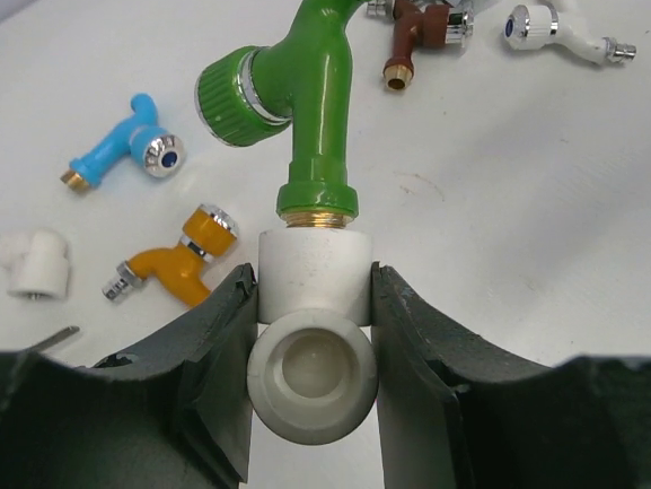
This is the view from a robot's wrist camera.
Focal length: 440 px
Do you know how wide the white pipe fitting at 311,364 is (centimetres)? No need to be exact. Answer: 3 centimetres.
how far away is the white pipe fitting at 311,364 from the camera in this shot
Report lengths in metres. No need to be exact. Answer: 0.12 metres.
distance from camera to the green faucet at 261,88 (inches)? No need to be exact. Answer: 6 inches.
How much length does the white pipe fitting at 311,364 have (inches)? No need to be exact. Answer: 2 inches.
